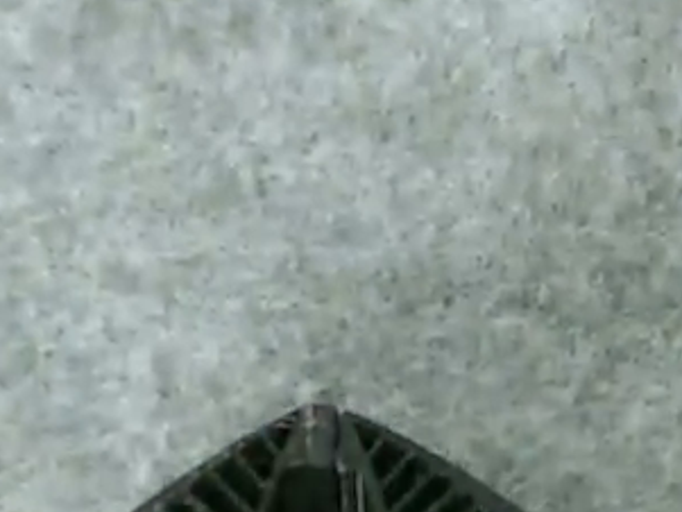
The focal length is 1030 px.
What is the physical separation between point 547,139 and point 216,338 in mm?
46

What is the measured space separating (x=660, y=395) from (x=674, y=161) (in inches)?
1.11

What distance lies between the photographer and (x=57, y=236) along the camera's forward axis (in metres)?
0.124

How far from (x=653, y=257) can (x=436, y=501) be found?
0.043 meters

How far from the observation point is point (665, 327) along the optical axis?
0.404 feet

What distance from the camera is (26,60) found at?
12.5 cm

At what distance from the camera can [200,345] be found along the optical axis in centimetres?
12.4

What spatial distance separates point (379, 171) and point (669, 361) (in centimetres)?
4.2

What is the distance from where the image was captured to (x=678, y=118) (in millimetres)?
124

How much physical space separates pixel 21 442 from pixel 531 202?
67 millimetres

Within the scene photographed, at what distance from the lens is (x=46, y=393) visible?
4.88 inches

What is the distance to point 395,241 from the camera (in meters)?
0.124

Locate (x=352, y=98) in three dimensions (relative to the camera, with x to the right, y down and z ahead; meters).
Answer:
(0.001, -0.019, 0.124)

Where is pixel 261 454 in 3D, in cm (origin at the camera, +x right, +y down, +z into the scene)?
(-0.9, 2.1, 11.2)

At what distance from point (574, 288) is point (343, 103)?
0.117 feet

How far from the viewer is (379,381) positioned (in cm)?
12.4

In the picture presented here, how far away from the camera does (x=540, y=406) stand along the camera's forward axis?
12.3cm

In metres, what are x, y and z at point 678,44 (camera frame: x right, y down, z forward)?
(0.041, -0.026, 0.124)
